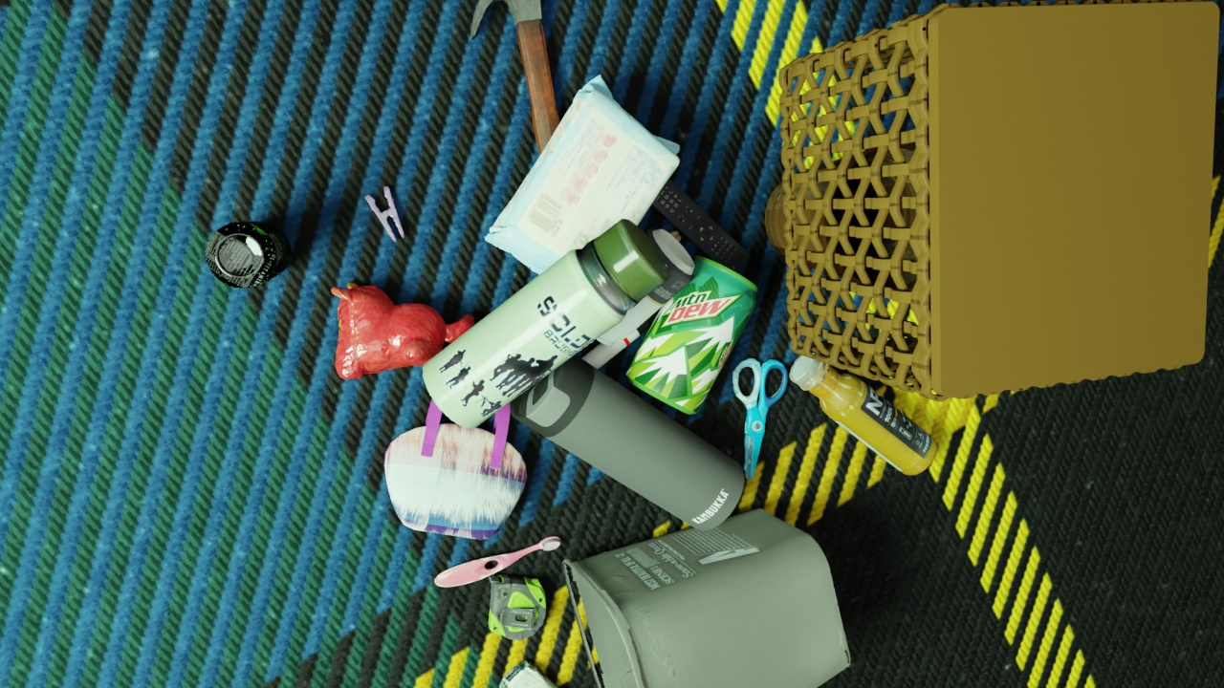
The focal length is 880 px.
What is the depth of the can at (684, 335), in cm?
88.4
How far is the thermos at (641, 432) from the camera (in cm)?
87.2
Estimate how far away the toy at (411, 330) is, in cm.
81.8
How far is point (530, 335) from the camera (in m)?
0.734
